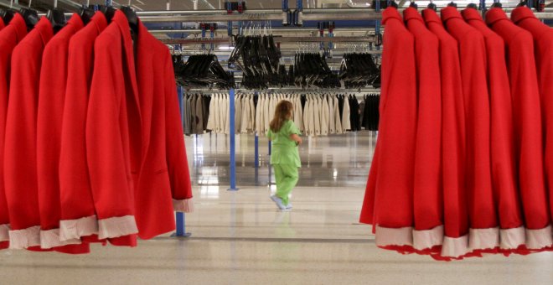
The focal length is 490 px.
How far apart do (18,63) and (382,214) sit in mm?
1518

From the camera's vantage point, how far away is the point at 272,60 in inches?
174

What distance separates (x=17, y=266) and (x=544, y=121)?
450 cm

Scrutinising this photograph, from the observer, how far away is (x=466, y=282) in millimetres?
4121

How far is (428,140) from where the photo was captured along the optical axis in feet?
5.84

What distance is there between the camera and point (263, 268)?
175 inches

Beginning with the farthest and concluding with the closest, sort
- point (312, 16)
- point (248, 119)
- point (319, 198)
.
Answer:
point (248, 119) > point (319, 198) > point (312, 16)

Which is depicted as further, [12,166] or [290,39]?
[290,39]

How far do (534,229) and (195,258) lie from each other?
349 centimetres

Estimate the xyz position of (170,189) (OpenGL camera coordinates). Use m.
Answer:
(-0.51, -0.23, -2.33)

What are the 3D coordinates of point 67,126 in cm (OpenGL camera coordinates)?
(-77, 6, -180)

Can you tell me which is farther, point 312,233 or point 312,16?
point 312,233

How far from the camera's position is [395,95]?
5.96ft

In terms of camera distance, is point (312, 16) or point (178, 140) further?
point (312, 16)

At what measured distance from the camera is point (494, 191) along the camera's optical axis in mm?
1832

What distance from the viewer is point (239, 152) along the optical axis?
16734mm

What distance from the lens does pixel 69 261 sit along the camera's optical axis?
464 centimetres

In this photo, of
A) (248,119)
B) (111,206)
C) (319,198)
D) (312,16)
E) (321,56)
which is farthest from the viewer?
(248,119)

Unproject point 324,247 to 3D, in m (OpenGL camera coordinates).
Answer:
(0.50, -1.09, -5.04)

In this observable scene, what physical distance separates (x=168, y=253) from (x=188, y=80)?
191 cm

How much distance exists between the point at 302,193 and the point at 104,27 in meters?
6.77

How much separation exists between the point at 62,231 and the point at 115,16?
35.0 inches

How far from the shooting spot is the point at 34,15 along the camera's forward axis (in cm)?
219
